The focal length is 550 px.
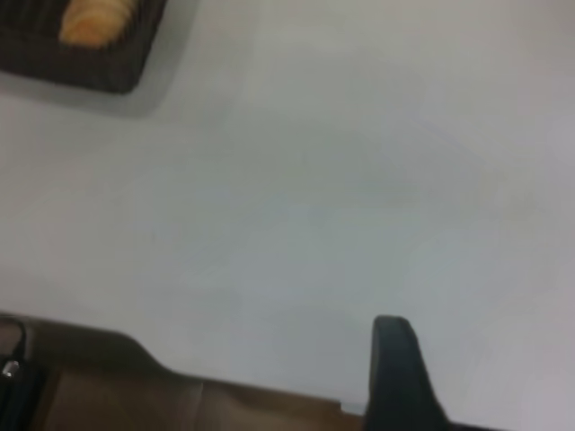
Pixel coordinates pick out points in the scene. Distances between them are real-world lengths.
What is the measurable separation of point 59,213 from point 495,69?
0.448 meters

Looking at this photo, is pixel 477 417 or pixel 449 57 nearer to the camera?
pixel 477 417

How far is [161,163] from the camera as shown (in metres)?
0.517

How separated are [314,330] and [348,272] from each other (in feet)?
0.198

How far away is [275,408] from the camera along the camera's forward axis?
44.8 centimetres

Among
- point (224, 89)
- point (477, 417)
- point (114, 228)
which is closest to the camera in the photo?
point (477, 417)

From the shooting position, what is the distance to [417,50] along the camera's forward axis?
0.567 m

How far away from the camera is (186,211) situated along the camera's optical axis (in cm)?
50.2

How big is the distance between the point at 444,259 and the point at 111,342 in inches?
11.70

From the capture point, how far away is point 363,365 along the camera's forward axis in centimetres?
45.9

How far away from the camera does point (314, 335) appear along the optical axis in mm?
466

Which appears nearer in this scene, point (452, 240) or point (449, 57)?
point (452, 240)

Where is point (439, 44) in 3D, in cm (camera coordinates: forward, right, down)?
(57.0, 16.3, -18.2)

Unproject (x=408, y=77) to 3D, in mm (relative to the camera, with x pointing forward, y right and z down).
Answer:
(556, 127, -144)

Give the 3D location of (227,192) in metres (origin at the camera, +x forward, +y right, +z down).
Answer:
(0.509, -0.051, -0.026)

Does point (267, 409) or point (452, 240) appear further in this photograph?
point (452, 240)

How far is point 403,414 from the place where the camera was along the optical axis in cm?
8.6

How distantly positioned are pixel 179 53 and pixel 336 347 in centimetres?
33.1

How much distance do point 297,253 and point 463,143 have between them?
19.7 cm

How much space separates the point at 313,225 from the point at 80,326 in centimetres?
21.9

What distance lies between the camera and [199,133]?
20.85 inches

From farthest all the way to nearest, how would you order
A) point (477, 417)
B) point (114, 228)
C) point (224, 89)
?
point (224, 89) > point (114, 228) > point (477, 417)

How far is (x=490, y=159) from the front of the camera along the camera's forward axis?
52.6cm
